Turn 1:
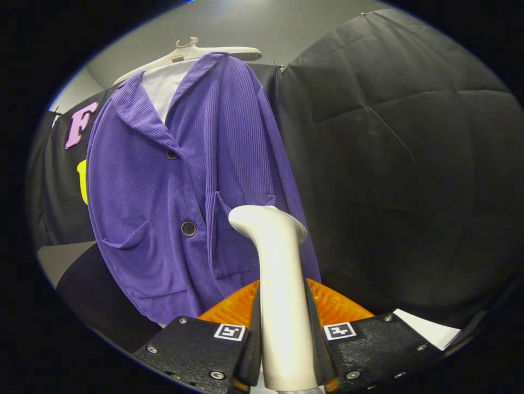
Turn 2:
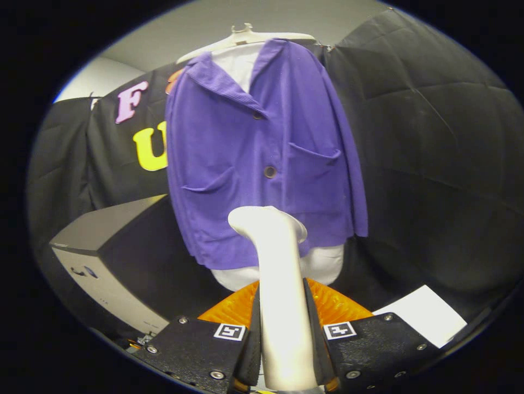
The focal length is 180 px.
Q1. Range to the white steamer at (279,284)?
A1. 107 millimetres.

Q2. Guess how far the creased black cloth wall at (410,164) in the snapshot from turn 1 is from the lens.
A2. Approximately 358 millimetres.

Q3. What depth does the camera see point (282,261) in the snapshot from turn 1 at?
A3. It's 125 millimetres away.

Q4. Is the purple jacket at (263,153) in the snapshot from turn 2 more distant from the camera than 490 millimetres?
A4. No

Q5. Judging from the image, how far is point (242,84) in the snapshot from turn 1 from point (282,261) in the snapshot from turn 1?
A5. Around 320 millimetres, point to point.

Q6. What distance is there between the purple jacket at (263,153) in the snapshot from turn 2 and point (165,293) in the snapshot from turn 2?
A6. About 410 millimetres, straight-line.

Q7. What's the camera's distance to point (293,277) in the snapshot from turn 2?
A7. Approximately 114 millimetres.

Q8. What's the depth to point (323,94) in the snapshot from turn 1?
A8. I'd say 630 millimetres.

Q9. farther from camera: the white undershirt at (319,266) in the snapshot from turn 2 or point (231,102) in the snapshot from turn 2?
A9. The white undershirt at (319,266) in the snapshot from turn 2 is further away.

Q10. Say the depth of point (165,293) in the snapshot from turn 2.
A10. Depth: 309 millimetres.

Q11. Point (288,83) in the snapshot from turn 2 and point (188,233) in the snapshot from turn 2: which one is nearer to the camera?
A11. The closer one is point (288,83) in the snapshot from turn 2.

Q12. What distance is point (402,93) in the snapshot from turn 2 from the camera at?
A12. I'd estimate 392 millimetres.

